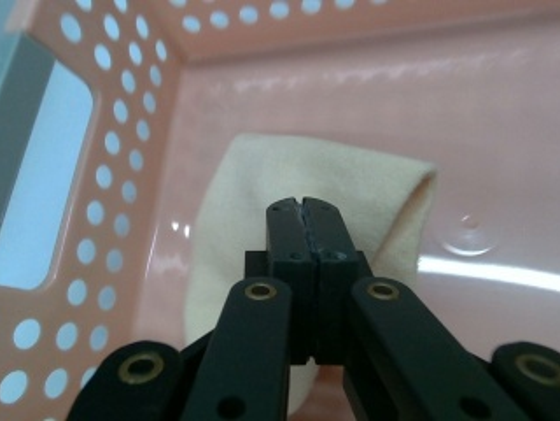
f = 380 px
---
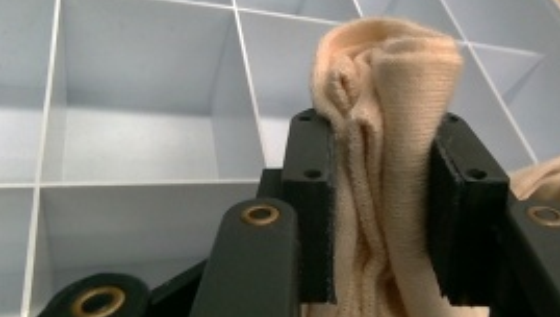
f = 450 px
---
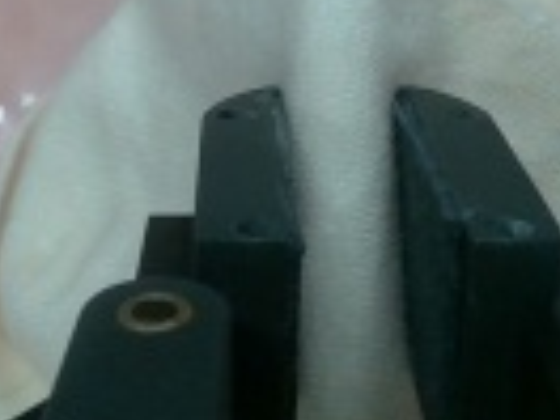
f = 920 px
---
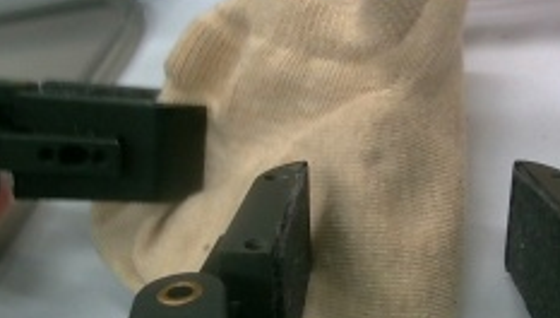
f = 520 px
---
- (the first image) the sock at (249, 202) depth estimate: 155 millimeters
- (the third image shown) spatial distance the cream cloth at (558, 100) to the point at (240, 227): 56 millimeters
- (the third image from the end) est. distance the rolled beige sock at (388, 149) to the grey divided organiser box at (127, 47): 131 millimeters
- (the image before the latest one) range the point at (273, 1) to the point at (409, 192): 35 millimeters
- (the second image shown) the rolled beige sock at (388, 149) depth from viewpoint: 92 millimeters
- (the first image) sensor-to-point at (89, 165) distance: 142 millimeters
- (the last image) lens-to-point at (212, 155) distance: 128 millimeters
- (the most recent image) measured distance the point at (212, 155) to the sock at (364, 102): 42 millimeters
